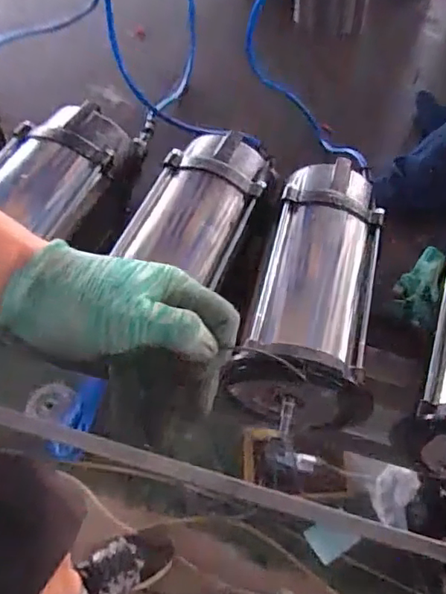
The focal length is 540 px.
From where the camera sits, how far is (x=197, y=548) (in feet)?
4.102

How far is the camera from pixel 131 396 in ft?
4.590

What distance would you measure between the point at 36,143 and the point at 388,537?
3.006 ft

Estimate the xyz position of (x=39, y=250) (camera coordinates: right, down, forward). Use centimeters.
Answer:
(-10.6, -2.7, 34.7)

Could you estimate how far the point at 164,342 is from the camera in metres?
0.341

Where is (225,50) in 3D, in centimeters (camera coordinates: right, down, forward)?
(1.4, -54.3, 121.1)

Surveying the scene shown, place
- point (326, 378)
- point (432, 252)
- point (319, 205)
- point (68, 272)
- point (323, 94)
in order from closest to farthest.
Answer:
point (68, 272), point (326, 378), point (319, 205), point (432, 252), point (323, 94)

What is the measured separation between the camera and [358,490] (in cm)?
126.0

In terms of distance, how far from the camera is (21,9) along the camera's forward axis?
1012 mm

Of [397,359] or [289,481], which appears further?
[289,481]

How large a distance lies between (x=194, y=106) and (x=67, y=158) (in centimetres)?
38.8

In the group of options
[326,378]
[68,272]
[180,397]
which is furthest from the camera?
[180,397]

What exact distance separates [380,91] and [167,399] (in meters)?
0.868

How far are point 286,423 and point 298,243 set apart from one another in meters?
0.190

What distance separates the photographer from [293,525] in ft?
3.916

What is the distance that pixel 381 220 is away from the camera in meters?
0.530

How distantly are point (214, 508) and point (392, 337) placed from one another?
2.805ft

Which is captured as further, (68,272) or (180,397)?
(180,397)

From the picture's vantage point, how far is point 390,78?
100.4 cm

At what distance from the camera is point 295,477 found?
124.3 centimetres

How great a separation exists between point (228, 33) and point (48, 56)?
1.386 feet

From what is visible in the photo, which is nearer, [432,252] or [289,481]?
[432,252]

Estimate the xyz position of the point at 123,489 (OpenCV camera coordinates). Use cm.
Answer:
(-21.8, 44.8, 129.2)
